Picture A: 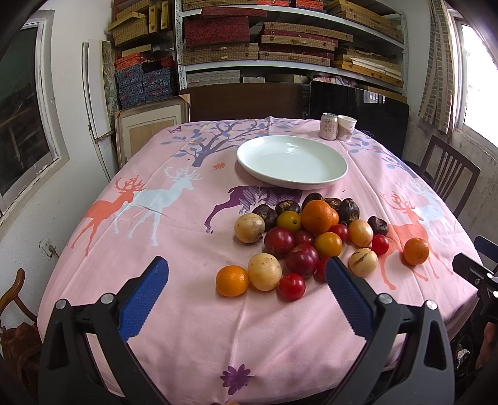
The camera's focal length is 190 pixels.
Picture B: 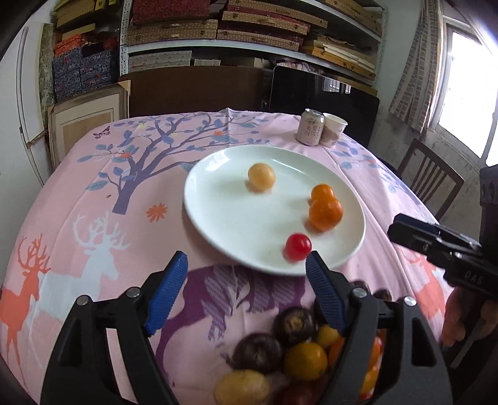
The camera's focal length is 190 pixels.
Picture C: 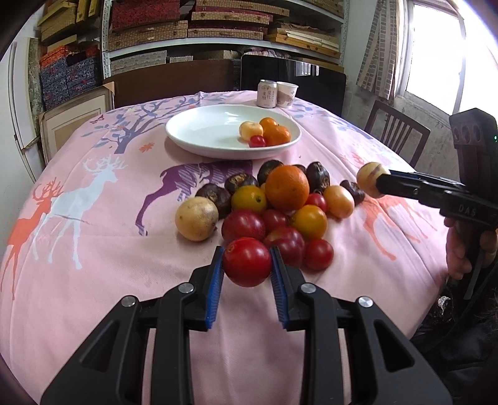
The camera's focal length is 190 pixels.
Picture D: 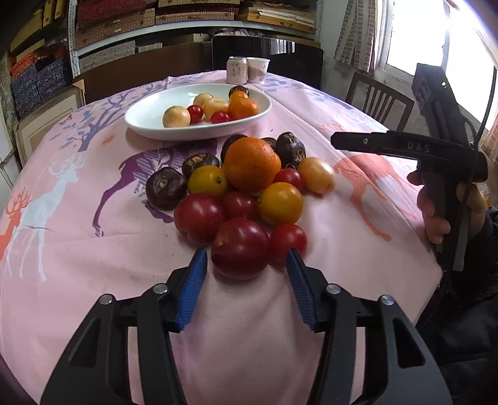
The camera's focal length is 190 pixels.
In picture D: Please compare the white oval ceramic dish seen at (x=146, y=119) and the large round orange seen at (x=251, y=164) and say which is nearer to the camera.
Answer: The nearer one is the large round orange.
